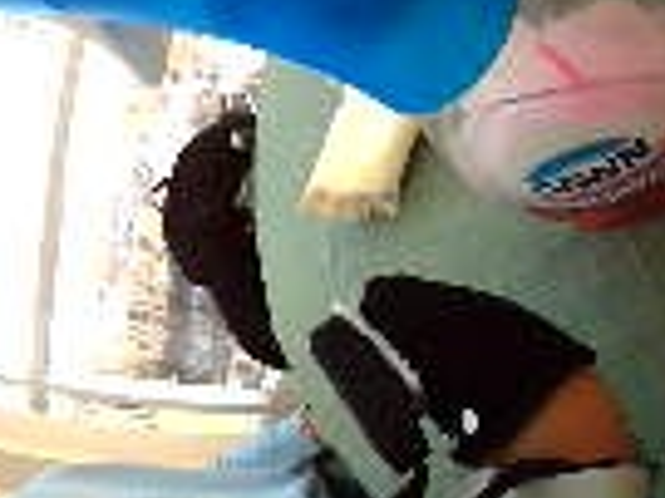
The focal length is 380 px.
- estimated 3D distance, the spot at pixel (381, 150) to the spot at pixel (283, 313): 26 cm.
- farthest of the spot at pixel (283, 313) and the spot at pixel (406, 145): The spot at pixel (283, 313).
- the spot at pixel (381, 150) camera distance: 29 cm.
- the spot at pixel (411, 135)–the spot at pixel (243, 219) distance: 68 cm.
- the spot at pixel (411, 135) z distance from camera: 28 cm.
- depth to the spot at pixel (243, 219): 90 cm.
- the spot at pixel (238, 224) observed depth: 89 cm.
- lens-to-spot at pixel (455, 249) distance: 26 cm.
